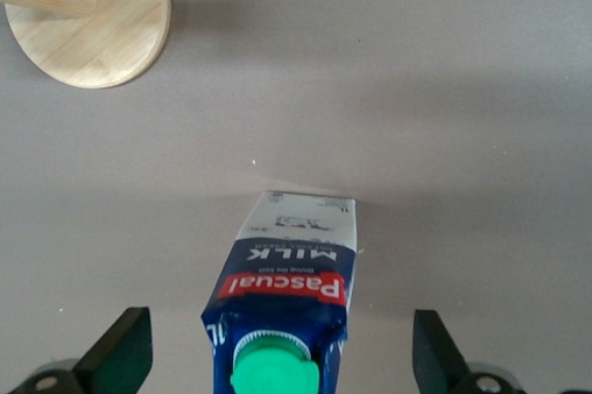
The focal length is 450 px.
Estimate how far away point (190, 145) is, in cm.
36.6
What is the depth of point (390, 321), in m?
0.390
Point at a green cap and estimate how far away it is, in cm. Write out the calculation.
Location: (274, 379)
Endpoints: (232, 374), (318, 374)
Size in the image = 318 - 232 = 86 px
True size ≈ 3.5 cm
Depth = focal length · true size / size in the image = 450 · 3.5 / 86 = 18.3 cm
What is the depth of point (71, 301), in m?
0.404
